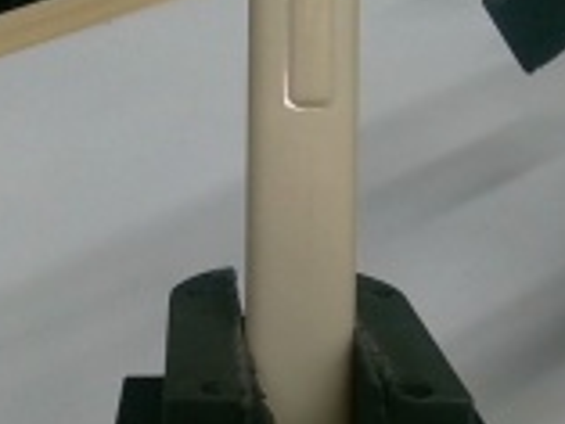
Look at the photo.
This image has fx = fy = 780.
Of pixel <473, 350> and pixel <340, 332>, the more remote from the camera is pixel <473, 350>.
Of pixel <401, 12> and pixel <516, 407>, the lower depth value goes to pixel <516, 407>.
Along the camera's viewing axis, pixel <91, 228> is 28.5 cm out.
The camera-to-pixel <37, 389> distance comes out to 22.8 cm.
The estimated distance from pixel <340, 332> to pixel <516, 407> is 15.2 cm.
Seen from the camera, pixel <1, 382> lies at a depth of 23.0 cm.
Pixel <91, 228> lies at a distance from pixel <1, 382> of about 7.3 cm.
